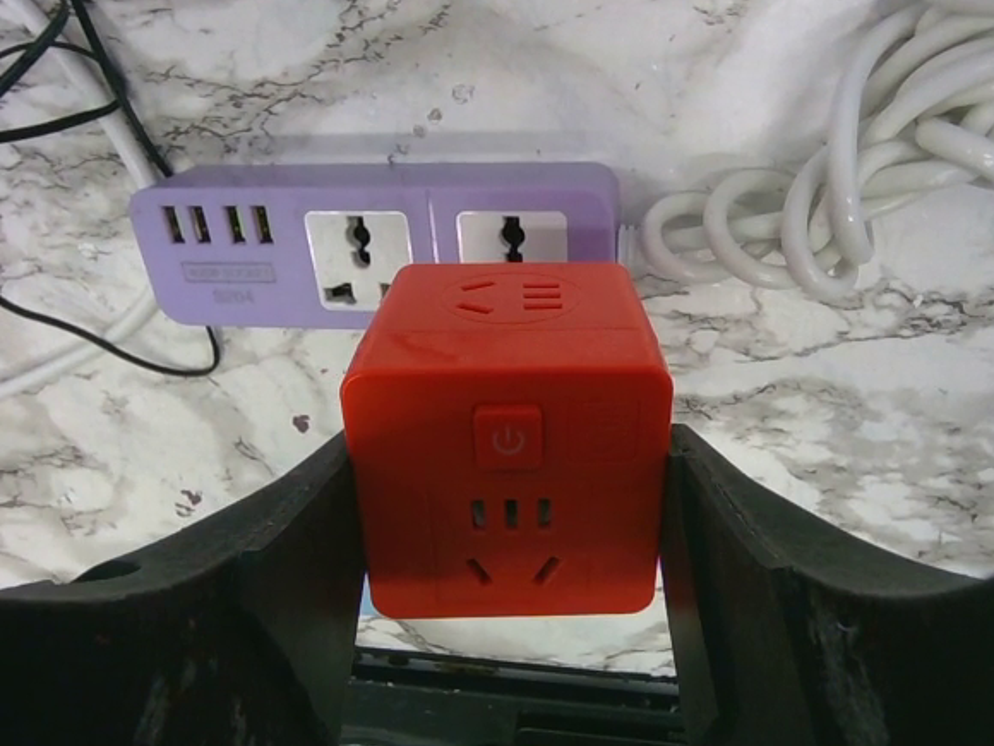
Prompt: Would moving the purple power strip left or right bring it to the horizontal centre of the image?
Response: right

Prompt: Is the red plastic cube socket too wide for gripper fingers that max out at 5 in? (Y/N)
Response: N

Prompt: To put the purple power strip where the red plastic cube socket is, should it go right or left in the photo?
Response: right

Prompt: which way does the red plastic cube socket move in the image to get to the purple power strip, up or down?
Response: up

